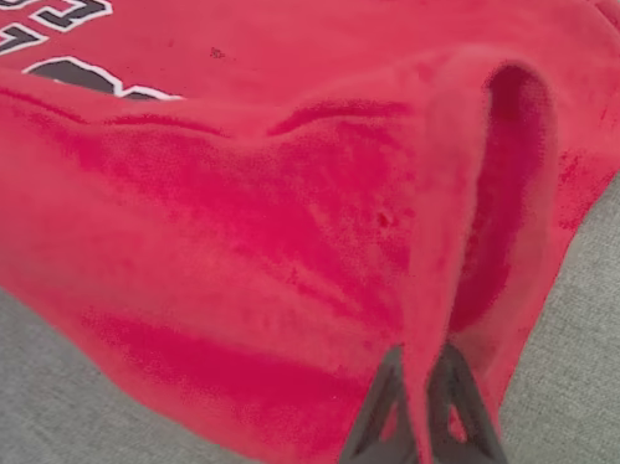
What's the depth of point (113, 22) in this frame? Use a full sentence.
The camera depth at point (113, 22) is 276 mm.

Camera distance of point (322, 3)? Use a full sentence.
In this image, the depth of point (322, 3) is roughly 268 mm.

i need the depth for point (600, 184)
Use a full sentence.
Relative to the camera, point (600, 184) sits at a depth of 199 mm.

What distance separates point (589, 88) from the camera? Use a full sentence.
The distance from the camera to point (589, 88) is 221 mm.

quick q: point (558, 314) under 77 mm from the cam?
no

